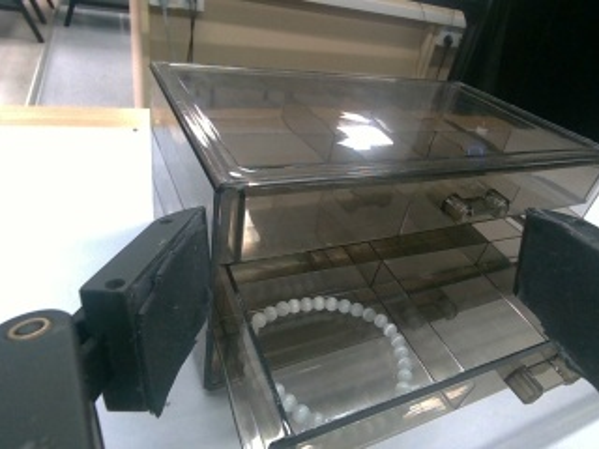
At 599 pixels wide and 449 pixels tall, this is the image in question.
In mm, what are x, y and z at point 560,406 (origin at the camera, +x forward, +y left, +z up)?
(200, -134, -94)

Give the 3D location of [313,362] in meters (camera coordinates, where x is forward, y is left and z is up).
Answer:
(0.189, -0.007, -0.064)

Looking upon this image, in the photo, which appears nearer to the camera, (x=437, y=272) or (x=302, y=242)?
(x=302, y=242)

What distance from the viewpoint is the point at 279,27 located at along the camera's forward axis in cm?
140.8

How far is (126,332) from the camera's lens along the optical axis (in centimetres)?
6.5

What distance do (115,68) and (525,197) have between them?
8.817ft

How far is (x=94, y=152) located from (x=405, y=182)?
0.279 m

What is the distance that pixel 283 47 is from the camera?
1.454 m

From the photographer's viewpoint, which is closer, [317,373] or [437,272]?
[317,373]

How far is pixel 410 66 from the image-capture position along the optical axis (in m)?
1.653

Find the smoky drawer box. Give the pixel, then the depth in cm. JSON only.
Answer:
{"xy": [375, 188], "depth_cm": 15.2}

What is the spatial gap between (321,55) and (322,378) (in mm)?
1504

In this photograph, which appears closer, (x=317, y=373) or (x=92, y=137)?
(x=317, y=373)

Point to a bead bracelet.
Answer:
(337, 348)

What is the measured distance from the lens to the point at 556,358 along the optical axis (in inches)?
6.15

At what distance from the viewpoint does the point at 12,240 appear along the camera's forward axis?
23.9cm

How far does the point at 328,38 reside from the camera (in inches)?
58.27

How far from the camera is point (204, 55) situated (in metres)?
1.393

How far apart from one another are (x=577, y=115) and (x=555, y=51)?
0.215m
